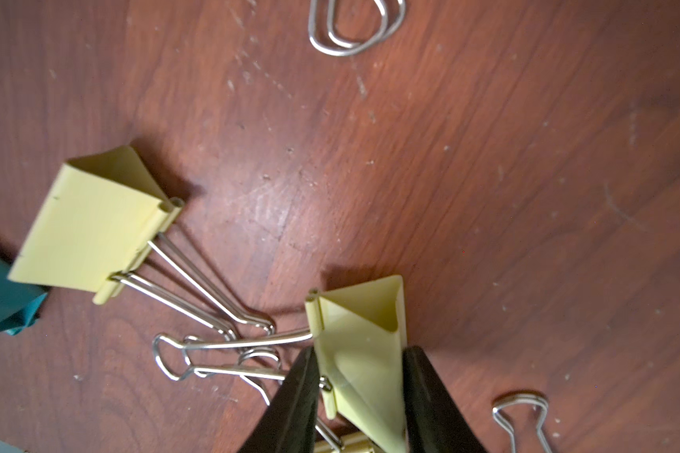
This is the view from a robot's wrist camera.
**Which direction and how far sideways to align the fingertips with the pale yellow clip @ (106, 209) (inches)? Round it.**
Roughly 3 in to the left.

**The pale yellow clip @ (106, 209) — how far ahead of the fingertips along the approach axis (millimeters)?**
Around 6 mm forward.

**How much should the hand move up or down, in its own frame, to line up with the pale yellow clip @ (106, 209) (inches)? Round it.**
Go 2 in up.

